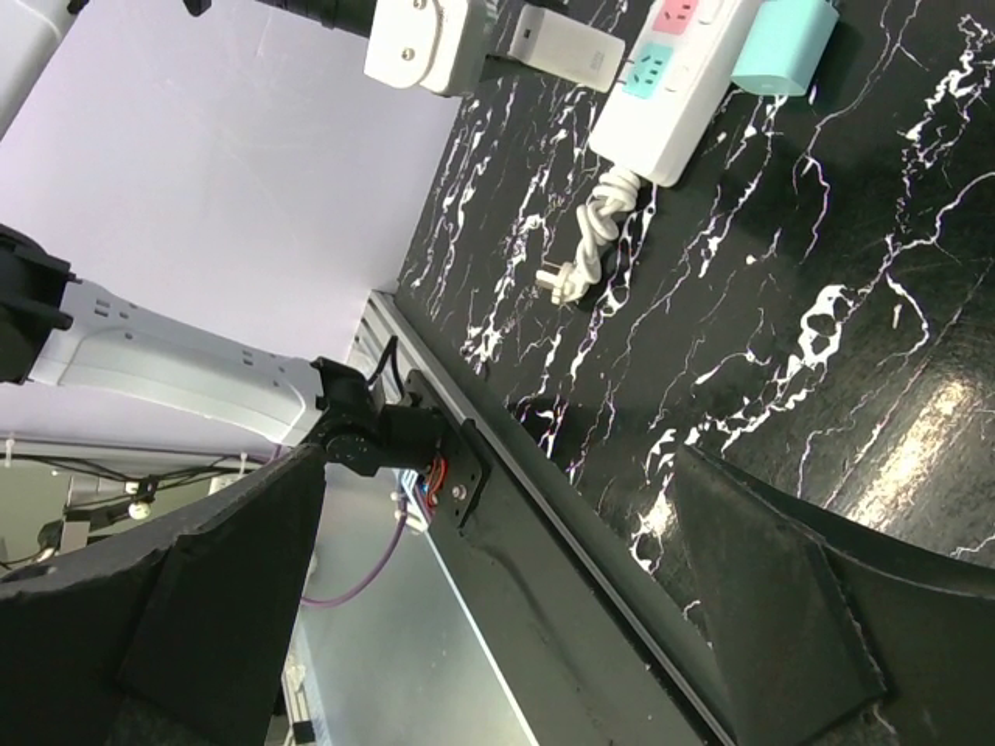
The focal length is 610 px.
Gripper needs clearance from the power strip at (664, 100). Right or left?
left
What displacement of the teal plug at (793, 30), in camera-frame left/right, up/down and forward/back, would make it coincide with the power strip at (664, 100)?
left 2.0 inches / down 0.3 inches / forward 2.7 inches
